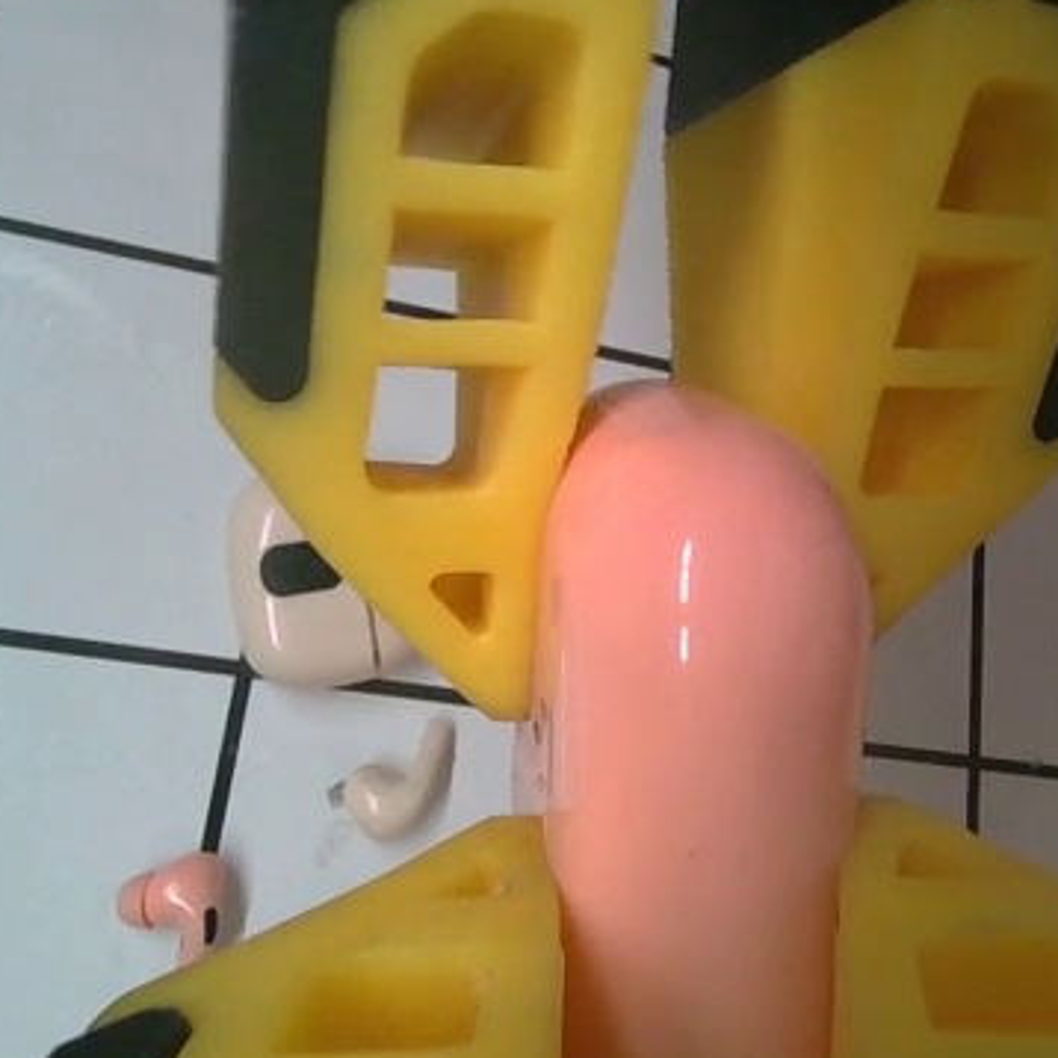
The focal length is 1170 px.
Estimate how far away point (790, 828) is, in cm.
7.3
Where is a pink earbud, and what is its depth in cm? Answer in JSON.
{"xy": [181, 896], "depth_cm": 25.3}
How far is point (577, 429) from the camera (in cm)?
8.7
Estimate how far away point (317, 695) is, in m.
0.283
